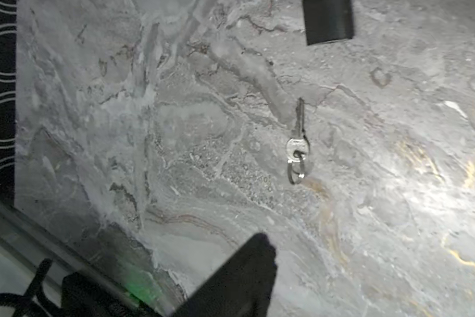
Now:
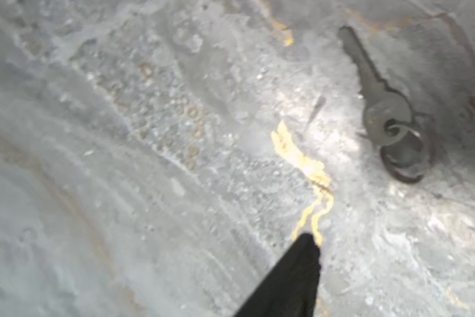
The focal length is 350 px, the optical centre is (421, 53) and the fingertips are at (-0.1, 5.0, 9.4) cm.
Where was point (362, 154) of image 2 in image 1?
[333, 170]
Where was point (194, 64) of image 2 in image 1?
[259, 156]
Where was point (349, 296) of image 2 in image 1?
[356, 255]
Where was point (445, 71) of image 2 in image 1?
[349, 111]
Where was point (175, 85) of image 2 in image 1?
[256, 169]
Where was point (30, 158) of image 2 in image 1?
[218, 228]
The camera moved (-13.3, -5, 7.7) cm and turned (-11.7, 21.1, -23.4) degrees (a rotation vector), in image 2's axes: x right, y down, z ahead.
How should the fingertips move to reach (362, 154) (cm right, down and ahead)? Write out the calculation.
Match in image 1: (333, 170)
Lens distortion: small
Corrected for the turn = (333, 170) rotated by (11.7, -21.1, 23.4) degrees = (150, 31)
Shift in x = 150 - 362 = -212 px
Pixels from centre = 150 - 421 = -271 px
Depth = (focal length * move right - pixels from centre * move ahead) / shift = (350 * (-13.3) - (-271) * 7.7) / (-212) = (-4655 - (-2086.7)) / (-212) = -2568.3 / (-212) = 12.1 cm
Right of the camera ≈ -2.1 cm
Down from the camera ≈ 3.3 cm
Offset = (right, down, depth) - fingertips = (-2.1, 3.3, 12.1) - (-0.1, 5.0, 9.4) = (-2.0, -1.7, 2.7) cm
If I closed now, would that point be between the fingertips? no
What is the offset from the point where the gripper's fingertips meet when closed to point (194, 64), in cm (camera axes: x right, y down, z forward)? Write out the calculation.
Match in image 1: (259, 156)
Lens distortion: small
Corrected for the turn = (259, 156) rotated by (11.7, -21.1, 23.4) degrees = (45, -21)
Shift in x = 45 - 194 = -149 px
Pixels from centre = 45 - 421 = -376 px
Depth = (focal length * move right - pixels from centre * move ahead) / shift = (350 * (-13.3) - (-376) * 7.7) / (-149) = (-4655 - (-2895.2)) / (-149) = -1759.8 / (-149) = 11.8 cm
Right of the camera = (x - centre x) * depth / focal length = (194 - 421) * 11.8 / 350 = -7.7 cm
Down from the camera = (y - centre y) * depth / focal length = (64 - 53) * 11.8 / 350 = 0.4 cm
Offset = (right, down, depth) - fingertips = (-7.7, 0.4, 11.8) - (-0.1, 5.0, 9.4) = (-7.6, -4.6, 2.4) cm
If I closed now, would that point be between the fingertips? no
